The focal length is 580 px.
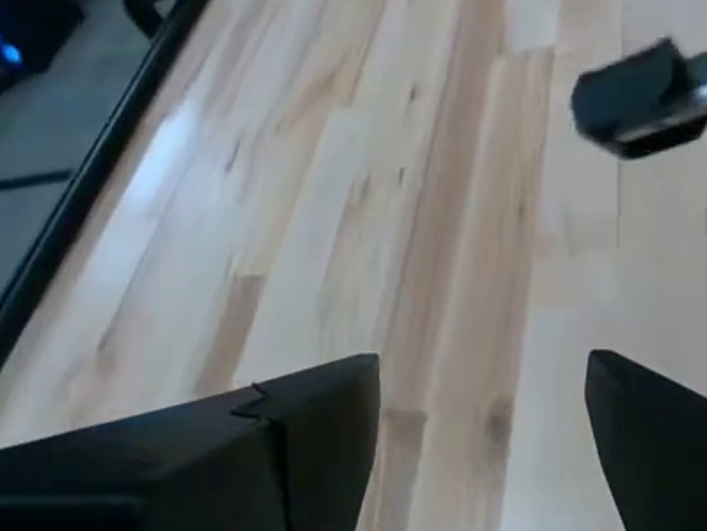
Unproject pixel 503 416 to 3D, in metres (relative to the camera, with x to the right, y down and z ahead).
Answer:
(0.072, 0.072, 0.268)

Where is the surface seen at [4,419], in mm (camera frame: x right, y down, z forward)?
(-250, 112, 447)

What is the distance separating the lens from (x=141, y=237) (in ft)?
1.602

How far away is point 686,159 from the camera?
11.49 inches

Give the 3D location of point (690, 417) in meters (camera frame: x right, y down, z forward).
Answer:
(0.044, 0.020, 0.070)

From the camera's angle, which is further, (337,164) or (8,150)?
(8,150)

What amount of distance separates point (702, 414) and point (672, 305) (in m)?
0.212

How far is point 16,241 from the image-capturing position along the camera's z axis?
2.432m

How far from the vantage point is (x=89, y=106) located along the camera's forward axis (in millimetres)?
2806

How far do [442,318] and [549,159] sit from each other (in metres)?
0.118

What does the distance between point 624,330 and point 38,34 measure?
369.1cm

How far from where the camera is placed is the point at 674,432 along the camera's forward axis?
0.067m

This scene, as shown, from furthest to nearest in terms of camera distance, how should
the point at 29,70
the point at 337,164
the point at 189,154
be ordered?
the point at 29,70, the point at 189,154, the point at 337,164

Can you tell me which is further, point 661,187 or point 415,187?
point 415,187

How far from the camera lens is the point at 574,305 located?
0.280 m

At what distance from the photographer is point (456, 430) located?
27.6 cm

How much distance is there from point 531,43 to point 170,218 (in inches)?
12.18

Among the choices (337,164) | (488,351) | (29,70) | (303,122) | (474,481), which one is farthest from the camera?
(29,70)

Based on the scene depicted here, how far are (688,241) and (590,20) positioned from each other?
0.644 feet

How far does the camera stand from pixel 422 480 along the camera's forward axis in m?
0.271

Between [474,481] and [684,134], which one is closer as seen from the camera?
[684,134]

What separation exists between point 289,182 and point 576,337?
0.248 meters

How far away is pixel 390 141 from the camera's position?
0.412 m
